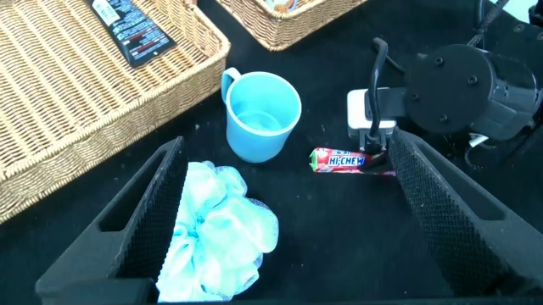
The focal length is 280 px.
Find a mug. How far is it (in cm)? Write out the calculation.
Position in the image: (260, 97)
Opposite edges: (261, 72), (261, 162)
Span in pixels = 162 − 72 = 90 px
Physical span ≈ 10.6 cm
Distance from the camera = focal length × physical span / span in pixels = 280 × 10.6 / 90 = 33.0 cm
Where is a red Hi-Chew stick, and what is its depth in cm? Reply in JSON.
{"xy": [331, 160], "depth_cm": 34.4}
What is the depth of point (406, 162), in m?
0.11
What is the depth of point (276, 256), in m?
0.31
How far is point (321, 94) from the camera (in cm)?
42.2
